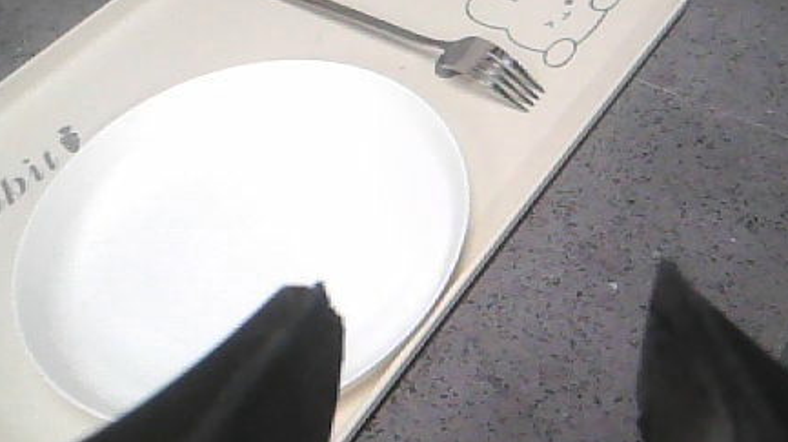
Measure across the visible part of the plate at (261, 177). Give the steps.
True size ≈ 18.2 cm
Edge pixels: (14, 263), (469, 202)
Apparent size = √((469 - 14)² + (263 - 202)²) = 459 px
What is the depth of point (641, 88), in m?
0.423
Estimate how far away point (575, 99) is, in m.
0.420
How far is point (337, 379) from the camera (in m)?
0.123
